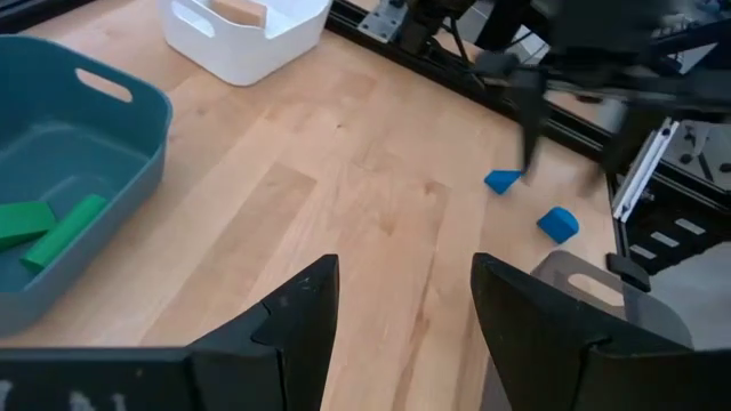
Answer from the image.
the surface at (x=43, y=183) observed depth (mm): 296
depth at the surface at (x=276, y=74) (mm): 463
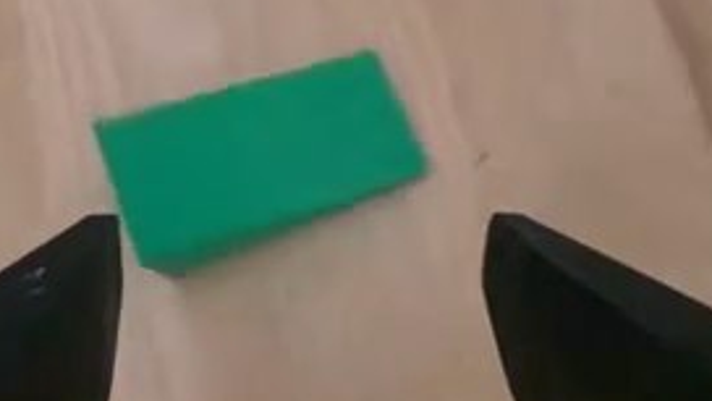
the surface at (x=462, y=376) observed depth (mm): 173
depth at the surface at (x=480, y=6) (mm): 187
